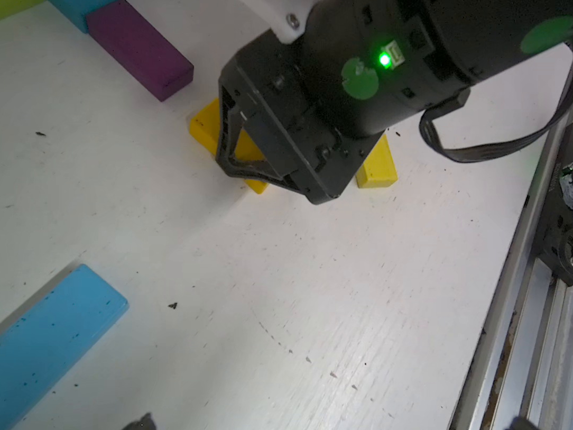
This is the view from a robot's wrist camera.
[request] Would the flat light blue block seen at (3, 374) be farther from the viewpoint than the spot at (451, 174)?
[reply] Nope
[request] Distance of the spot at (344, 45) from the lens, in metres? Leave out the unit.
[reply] 0.137
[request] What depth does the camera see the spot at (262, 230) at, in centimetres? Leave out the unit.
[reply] 23.5
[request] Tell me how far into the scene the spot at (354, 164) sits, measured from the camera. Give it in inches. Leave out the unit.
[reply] 6.7
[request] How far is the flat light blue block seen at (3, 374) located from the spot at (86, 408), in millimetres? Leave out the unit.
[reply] 36
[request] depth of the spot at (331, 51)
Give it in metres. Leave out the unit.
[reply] 0.142
